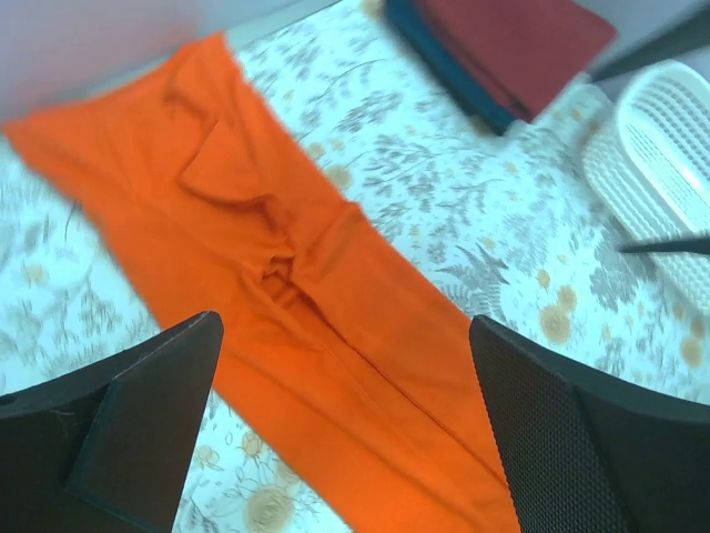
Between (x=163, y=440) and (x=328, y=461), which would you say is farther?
(x=328, y=461)

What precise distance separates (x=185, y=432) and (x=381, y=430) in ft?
0.99

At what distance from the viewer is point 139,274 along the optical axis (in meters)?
0.36

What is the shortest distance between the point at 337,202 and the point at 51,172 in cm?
25.3

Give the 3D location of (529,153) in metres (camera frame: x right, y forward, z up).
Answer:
(0.241, 0.569, 0.153)

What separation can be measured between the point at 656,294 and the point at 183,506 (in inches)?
24.05

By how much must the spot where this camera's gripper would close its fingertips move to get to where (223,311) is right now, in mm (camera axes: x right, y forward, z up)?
(-104, 224, -17)

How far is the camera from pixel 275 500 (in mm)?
356

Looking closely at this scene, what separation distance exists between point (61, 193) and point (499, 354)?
38.8cm

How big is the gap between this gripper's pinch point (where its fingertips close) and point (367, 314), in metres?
0.28

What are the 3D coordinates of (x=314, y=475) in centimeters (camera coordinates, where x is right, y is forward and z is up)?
(-2.7, 36.8, -17.4)

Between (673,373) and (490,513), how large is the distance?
0.33 m

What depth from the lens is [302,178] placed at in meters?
0.44

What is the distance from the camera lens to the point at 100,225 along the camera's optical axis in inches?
14.12

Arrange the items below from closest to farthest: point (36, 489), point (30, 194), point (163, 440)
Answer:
point (36, 489), point (163, 440), point (30, 194)

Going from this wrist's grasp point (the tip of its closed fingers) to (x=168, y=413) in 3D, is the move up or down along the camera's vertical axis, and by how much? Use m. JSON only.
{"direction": "down", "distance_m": 0.018}

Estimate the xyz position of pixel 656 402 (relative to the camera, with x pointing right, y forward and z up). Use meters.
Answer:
(0.054, 0.075, -0.023)

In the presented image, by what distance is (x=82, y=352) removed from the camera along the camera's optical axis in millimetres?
341

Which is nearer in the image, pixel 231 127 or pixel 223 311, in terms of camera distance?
pixel 223 311

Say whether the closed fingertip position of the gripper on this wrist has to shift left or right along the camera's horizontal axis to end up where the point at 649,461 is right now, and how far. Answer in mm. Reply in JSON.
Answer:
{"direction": "right", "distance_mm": 44}

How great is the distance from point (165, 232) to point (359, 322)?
19.3 cm

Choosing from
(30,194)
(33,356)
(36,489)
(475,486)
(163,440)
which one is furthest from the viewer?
(475,486)

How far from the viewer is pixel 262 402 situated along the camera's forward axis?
37.1 cm

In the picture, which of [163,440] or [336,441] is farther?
[336,441]

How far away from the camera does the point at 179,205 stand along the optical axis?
1.263 ft

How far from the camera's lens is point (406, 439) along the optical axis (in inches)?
15.69

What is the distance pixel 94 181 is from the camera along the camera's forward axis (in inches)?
14.32
